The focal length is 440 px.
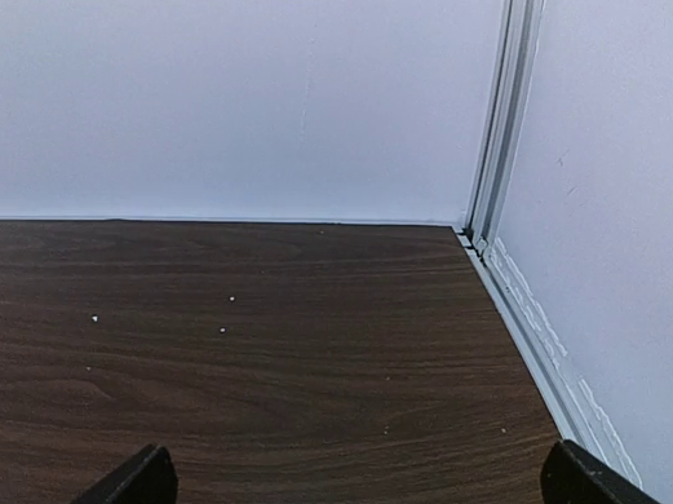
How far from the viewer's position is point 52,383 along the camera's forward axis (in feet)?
0.814

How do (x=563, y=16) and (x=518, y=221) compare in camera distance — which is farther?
(x=518, y=221)

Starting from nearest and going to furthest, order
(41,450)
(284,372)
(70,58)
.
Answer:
(41,450)
(284,372)
(70,58)

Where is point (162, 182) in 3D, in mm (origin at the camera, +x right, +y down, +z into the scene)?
(-191, -74, 449)

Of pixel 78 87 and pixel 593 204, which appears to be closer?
pixel 593 204

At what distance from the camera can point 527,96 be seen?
0.397 metres

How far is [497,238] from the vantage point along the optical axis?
0.471 meters

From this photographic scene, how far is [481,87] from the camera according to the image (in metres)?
0.422

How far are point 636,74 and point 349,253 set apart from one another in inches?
11.55

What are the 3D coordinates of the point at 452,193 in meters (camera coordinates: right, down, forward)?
(0.131, -0.066, 0.480)

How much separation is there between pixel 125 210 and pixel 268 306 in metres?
0.237

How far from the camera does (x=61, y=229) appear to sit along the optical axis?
41.7cm

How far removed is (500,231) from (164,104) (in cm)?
38.8

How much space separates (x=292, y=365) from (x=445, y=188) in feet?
0.925

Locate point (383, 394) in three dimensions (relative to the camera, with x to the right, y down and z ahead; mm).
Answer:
(30, 92, 272)

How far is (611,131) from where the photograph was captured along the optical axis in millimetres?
276

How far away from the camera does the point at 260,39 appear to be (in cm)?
38.6

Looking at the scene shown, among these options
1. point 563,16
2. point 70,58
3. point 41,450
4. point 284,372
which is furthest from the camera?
point 70,58

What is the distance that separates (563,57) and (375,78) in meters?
0.185

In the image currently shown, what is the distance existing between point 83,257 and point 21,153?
17.9 centimetres

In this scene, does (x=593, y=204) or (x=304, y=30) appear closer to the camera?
(x=593, y=204)

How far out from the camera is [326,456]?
0.754ft

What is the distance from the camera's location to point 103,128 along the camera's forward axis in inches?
16.30
